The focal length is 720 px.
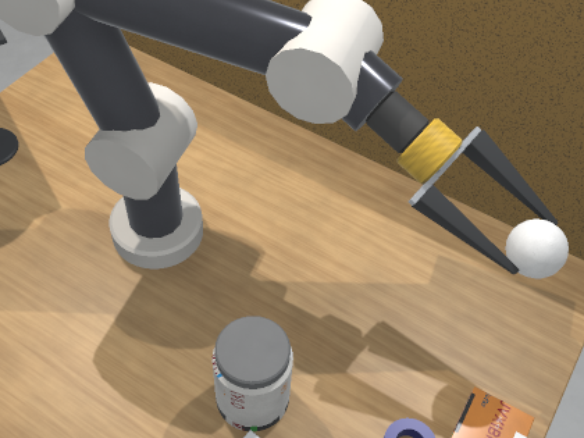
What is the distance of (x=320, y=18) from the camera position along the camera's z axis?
0.67m

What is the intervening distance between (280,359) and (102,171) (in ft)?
0.93

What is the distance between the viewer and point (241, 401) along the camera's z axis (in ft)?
2.31

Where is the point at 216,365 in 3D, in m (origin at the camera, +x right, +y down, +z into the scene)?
(-0.075, 0.144, 0.707)

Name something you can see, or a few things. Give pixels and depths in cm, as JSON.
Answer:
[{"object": "ball", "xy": [537, 248], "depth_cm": 66.1}, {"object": "jar", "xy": [252, 373], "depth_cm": 68.4}]

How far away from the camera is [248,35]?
65.6cm

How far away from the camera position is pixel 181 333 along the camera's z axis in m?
0.84

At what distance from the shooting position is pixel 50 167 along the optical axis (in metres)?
0.99

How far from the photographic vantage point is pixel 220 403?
2.459 ft

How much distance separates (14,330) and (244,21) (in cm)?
45.4

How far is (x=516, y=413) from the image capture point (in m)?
0.77

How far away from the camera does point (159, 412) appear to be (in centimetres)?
77.8

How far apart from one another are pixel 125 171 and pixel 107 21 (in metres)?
0.17

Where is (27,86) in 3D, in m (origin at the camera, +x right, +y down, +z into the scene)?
(-0.403, -0.201, 1.086)
